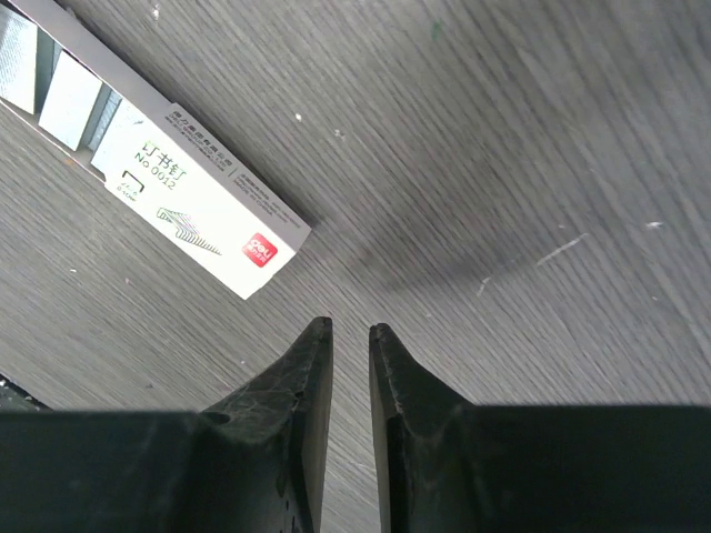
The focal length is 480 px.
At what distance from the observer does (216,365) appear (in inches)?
8.20

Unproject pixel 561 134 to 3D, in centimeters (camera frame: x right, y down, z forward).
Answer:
(5.3, -3.4, 12.2)

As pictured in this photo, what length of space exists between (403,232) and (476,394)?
0.256 ft

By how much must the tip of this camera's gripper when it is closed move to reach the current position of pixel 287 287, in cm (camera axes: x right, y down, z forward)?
(-2.2, -1.3, 2.3)

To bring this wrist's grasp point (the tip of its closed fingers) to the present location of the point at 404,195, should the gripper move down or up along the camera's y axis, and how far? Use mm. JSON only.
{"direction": "up", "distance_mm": 41}

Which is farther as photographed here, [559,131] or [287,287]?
[287,287]

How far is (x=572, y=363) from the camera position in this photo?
0.546ft

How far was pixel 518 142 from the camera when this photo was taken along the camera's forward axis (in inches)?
4.94

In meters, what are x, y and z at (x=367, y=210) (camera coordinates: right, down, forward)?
(0.004, -0.017, 0.147)

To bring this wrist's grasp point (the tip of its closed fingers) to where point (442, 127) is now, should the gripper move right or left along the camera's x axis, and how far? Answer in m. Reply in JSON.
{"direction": "right", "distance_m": 0.025}

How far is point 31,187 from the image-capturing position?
0.169 meters

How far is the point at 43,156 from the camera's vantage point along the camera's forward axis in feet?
0.526

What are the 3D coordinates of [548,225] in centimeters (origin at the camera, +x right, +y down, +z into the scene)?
(5.5, -1.2, 13.7)

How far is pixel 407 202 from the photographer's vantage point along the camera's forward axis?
143mm

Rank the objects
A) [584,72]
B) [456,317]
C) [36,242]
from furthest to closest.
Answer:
[36,242]
[456,317]
[584,72]

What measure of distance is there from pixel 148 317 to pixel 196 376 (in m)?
0.037

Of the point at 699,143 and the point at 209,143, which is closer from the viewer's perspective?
the point at 699,143

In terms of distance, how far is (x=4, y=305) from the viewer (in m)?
0.214

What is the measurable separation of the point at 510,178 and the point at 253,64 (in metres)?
0.075

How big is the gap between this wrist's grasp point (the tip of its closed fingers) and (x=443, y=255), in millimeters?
38

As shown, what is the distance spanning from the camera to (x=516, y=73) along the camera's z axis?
11.6cm

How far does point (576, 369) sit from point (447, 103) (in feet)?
0.343

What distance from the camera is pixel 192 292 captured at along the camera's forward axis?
0.184 m

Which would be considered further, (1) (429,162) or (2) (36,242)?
(2) (36,242)

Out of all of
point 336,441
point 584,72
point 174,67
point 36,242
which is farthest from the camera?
point 336,441

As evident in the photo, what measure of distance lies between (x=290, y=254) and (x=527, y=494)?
11.4 centimetres

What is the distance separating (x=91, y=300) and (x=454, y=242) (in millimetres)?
151
